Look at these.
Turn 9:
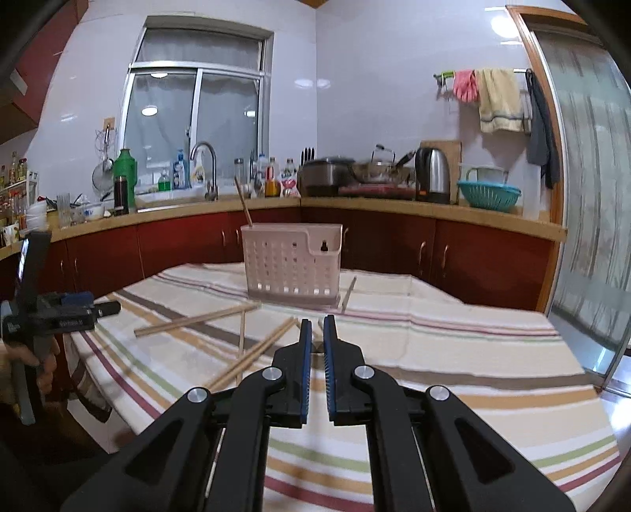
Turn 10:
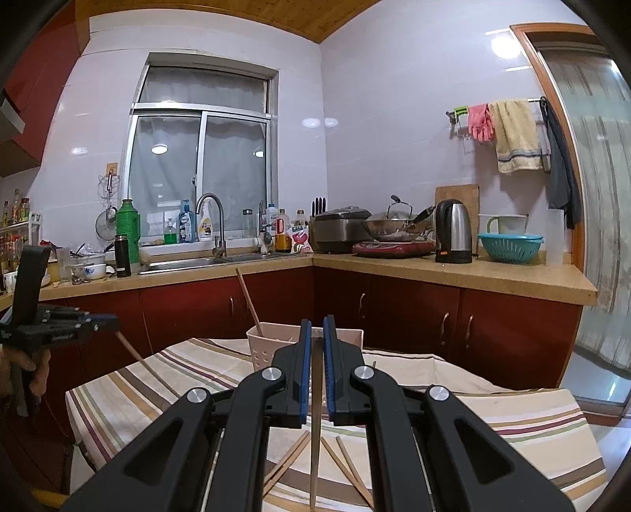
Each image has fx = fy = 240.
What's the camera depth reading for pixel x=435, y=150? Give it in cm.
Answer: The z-distance from the camera to pixel x=435, y=150 is 109.8 cm.
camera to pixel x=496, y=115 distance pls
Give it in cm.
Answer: From where the picture was taken, pixel x=496, y=115 is about 69.4 cm away.
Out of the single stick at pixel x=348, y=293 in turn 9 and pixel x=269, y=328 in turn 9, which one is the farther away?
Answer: Between the single stick at pixel x=348, y=293 in turn 9 and pixel x=269, y=328 in turn 9, the more distant from the lens is the single stick at pixel x=348, y=293 in turn 9.
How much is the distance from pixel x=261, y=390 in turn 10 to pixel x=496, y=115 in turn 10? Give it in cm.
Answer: Going straight from pixel x=261, y=390 in turn 10 to pixel x=496, y=115 in turn 10 covers 126.3 cm.
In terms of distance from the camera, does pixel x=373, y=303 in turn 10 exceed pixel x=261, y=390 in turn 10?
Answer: Yep
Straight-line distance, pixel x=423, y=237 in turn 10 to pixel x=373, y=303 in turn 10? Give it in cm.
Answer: As the crow flies, pixel x=423, y=237 in turn 10 to pixel x=373, y=303 in turn 10 is 43.0 cm.
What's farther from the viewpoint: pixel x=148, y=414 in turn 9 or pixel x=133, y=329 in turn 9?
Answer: For pixel x=148, y=414 in turn 9 versus pixel x=133, y=329 in turn 9, the deeper object is pixel x=133, y=329 in turn 9.
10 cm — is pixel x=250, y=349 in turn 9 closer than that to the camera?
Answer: Nope
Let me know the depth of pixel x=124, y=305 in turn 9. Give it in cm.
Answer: Pixel x=124, y=305 in turn 9 lies at roughly 41.5 cm from the camera.
